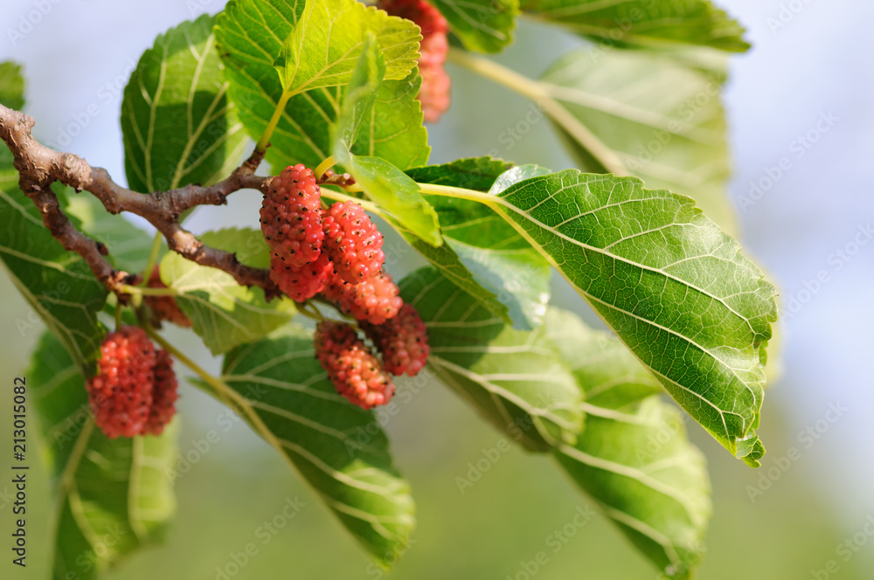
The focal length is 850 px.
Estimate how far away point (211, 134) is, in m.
0.179
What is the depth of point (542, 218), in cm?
14.5
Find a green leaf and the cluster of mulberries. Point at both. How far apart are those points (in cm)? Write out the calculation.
Green leaf: pixel (661, 290), depth ≈ 14.2 cm
Cluster of mulberries: pixel (343, 283), depth ≈ 15.3 cm
Gap across the image ≈ 5.4 cm
Depth gap = 15.3 - 14.2 = 1.1 cm
Straight-line distance = √(gap across the image² + depth gap²) = √(5.4² + 1.1²) = 5.5 cm
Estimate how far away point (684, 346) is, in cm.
14.1
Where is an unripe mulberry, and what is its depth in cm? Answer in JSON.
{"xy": [123, 383], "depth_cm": 17.2}
